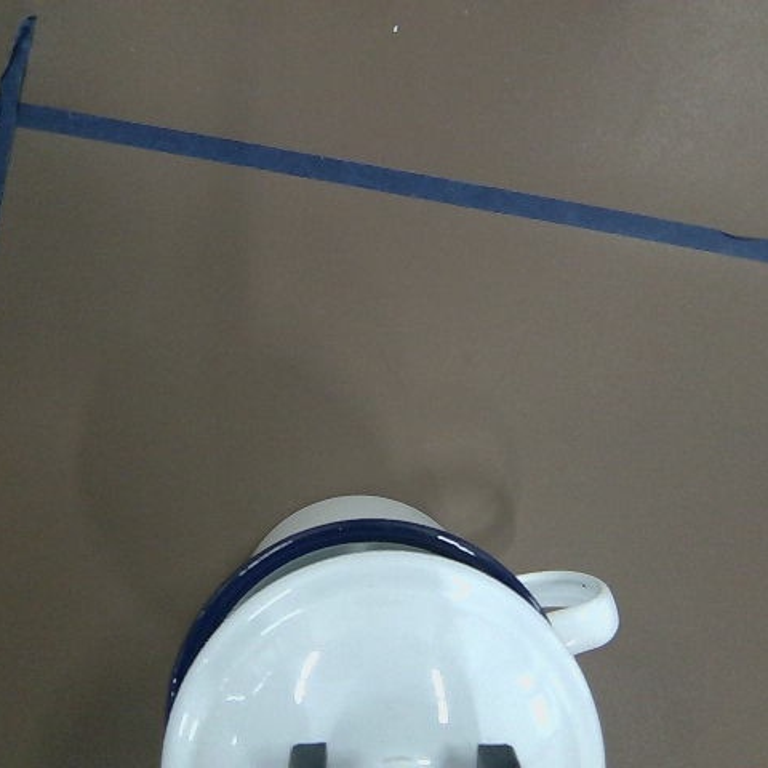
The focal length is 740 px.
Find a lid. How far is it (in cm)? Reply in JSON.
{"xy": [384, 672], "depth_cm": 16.3}
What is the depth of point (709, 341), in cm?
30.3
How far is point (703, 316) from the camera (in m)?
0.30
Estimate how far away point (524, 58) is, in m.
0.30
